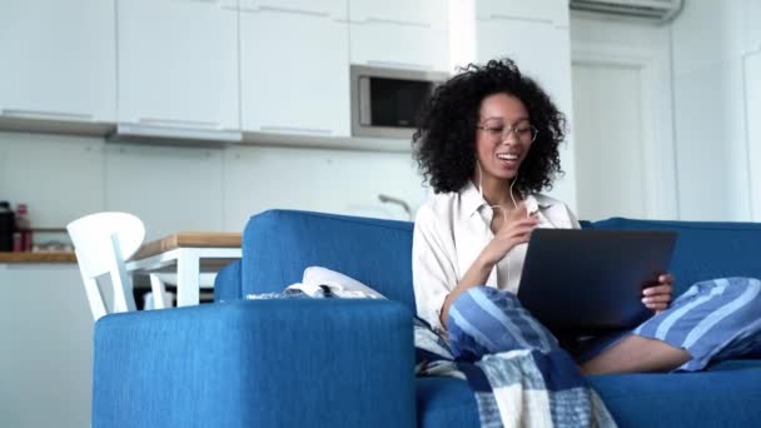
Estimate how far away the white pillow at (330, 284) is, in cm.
190.9
